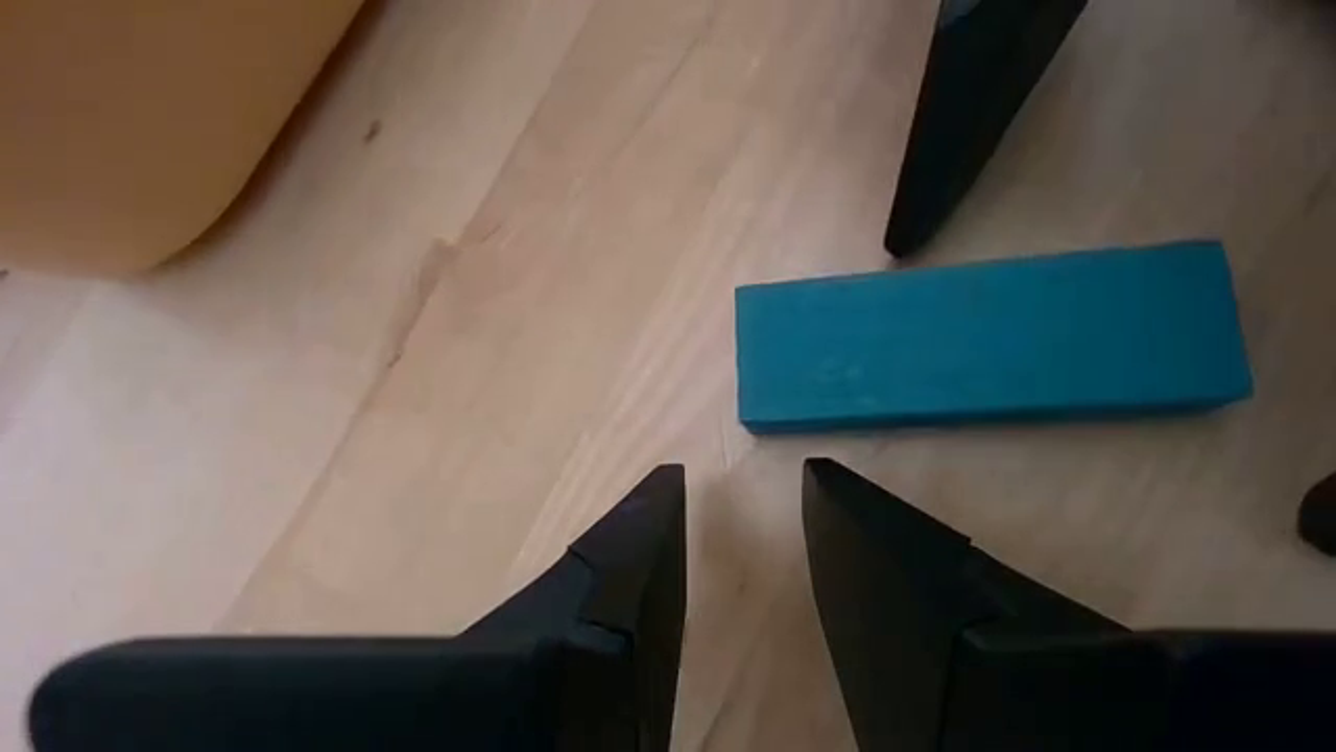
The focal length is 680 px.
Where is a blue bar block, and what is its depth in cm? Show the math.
Location: (1092, 333)
Opposite edges: (738, 357), (1239, 323)
Size in pixels = √((1239 - 738)² + (357 - 323)²) = 502 px
True size ≈ 7.2 cm
Depth = focal length × true size / size in pixels = 680 × 7.2 / 502 = 9.8 cm
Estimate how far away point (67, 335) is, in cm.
17.0
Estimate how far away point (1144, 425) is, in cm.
10.7
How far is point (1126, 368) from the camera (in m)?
0.097
